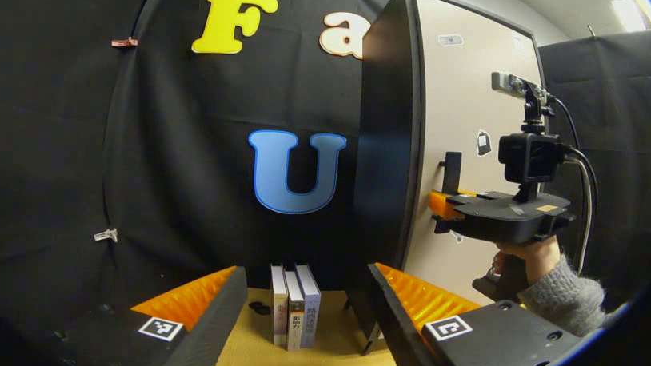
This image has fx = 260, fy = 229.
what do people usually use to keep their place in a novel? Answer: a bookmark
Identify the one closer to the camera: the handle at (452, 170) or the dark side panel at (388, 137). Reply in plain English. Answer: The handle is closer to the camera.
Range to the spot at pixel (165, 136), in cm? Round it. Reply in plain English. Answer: 68 centimeters.
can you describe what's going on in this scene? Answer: a black cloth backdrop with colorful letters hangs behind a few books standing on a yellowish surface. on the right, someone in a grey fuzzy sleeve is holding a black gripper up to the handle of a pale door. the orange fingers of the camera's own gripper show at the bottom.
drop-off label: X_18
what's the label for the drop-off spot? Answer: the drop-off label is X_18.
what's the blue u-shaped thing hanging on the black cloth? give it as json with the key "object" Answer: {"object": "letter u decoration"}
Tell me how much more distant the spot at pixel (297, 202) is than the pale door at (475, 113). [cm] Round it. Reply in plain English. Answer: 44 centimeters farther.
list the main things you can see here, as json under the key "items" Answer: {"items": ["letter decorations", "black cloth", "books", "pale door", "hand-held gripper", "person's hand", "orange gripper fingers"]}
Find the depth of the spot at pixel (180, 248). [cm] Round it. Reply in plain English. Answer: Somewhere near 77 centimeters.
